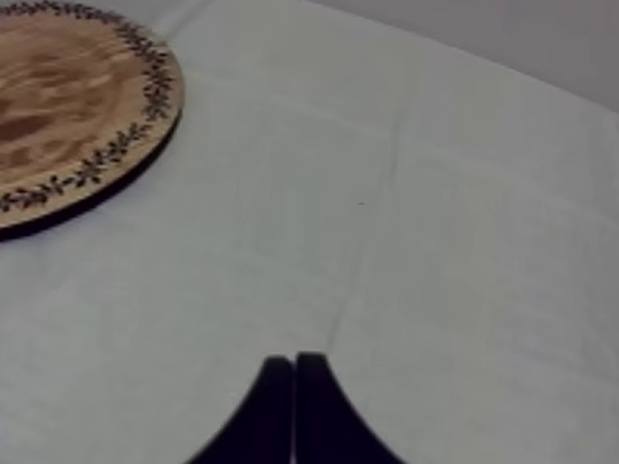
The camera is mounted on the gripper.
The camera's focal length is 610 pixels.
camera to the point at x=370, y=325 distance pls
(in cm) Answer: 33.3 cm or so.
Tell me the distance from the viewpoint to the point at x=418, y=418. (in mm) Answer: Roughly 296 mm from the viewpoint.
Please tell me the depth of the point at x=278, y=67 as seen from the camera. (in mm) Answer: That's 498 mm.
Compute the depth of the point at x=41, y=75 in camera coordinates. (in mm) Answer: About 415 mm from the camera.
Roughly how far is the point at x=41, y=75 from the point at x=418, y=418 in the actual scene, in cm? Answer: Close to 35.7 cm.
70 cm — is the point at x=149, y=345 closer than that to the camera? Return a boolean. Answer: True
